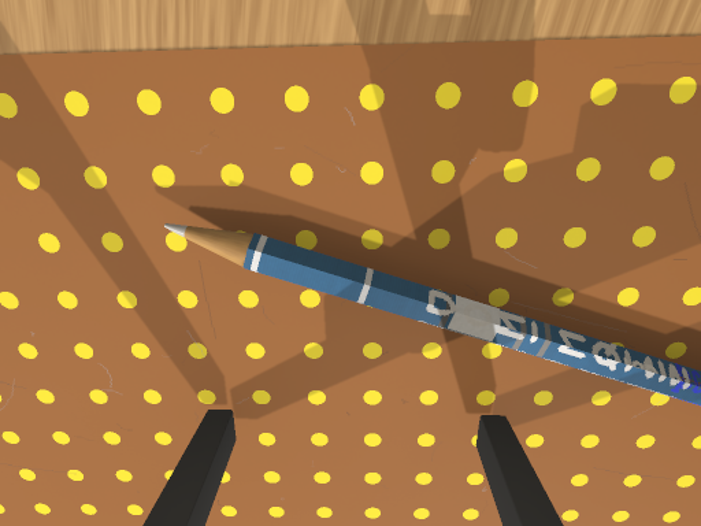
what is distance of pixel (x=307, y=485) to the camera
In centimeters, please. 12.1 cm
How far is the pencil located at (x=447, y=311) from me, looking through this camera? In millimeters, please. 89 mm
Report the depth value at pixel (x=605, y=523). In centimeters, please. 12.4 cm
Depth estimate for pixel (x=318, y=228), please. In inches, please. 3.6 in
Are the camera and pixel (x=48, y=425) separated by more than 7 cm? Yes
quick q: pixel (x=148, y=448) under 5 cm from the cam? No
